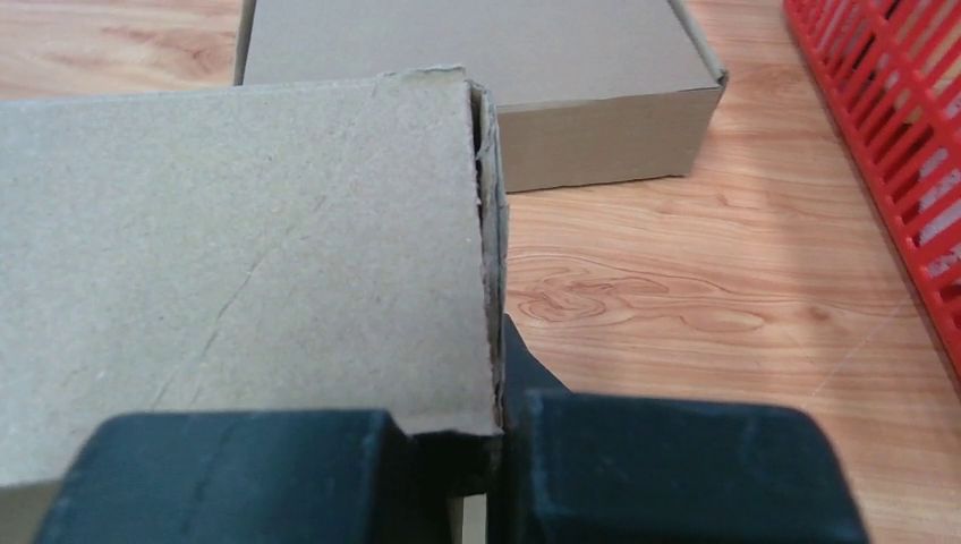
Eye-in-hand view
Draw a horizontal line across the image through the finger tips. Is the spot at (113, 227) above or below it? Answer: Above.
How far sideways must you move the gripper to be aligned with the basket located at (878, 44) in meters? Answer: 0.237m to the right.
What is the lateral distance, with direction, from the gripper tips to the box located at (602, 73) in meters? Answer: 0.073m to the right.
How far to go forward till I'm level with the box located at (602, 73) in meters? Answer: 0.165m.
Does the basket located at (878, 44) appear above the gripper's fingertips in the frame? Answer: Yes.
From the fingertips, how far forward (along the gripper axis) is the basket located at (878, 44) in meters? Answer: 0.195m.
